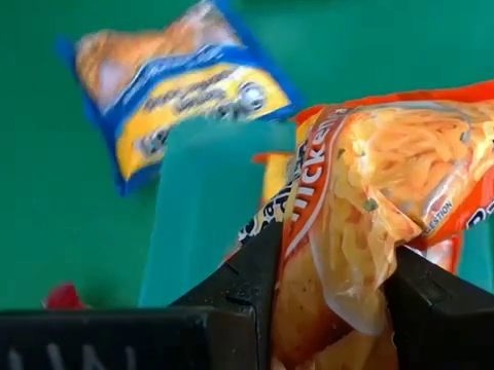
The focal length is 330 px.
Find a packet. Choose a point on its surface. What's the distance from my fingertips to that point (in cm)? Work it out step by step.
Where the fingertips would meet: at (325, 238), depth ≈ 10.9 cm
Packet: at (188, 70), depth ≈ 23.3 cm
Ahead = object depth − fingertip depth = 23.3 − 10.9 = 12.4 cm
Right of the fingertips ≈ -8.4 cm
Down from the fingertips ≈ -9.7 cm
Straight-line distance = √(ahead² + right² + down²) = √(12.4² + (-8.4)² + (-9.7)²) = 17.8 cm
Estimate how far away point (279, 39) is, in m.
0.292
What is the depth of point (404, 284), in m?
0.068
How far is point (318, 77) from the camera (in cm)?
28.4
